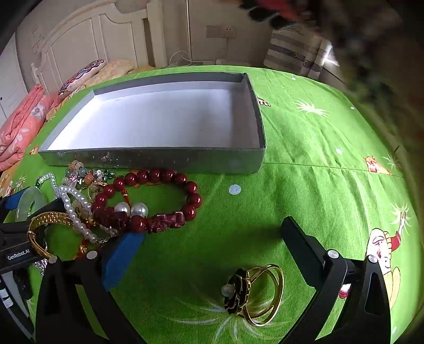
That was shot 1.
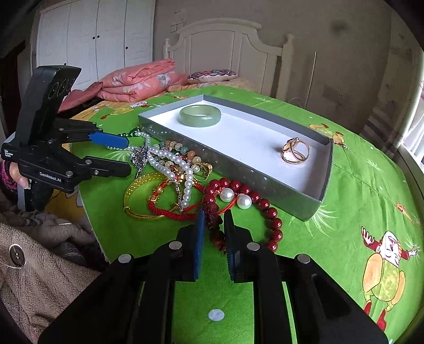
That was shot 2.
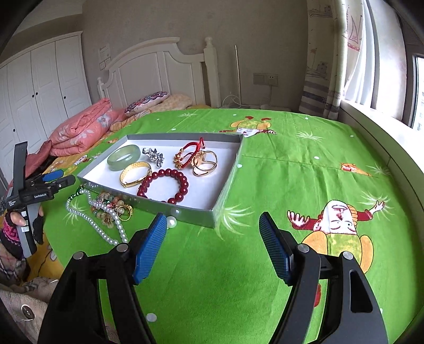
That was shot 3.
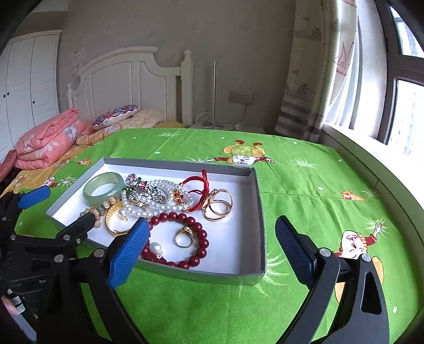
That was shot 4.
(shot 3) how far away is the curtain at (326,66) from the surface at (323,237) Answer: Around 824 mm, point to point.
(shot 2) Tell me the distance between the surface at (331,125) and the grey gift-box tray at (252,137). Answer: Straight line: 321 mm.
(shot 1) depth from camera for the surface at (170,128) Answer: I'd say 174 mm.
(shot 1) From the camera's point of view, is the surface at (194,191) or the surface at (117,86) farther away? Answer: The surface at (117,86) is the more distant one.
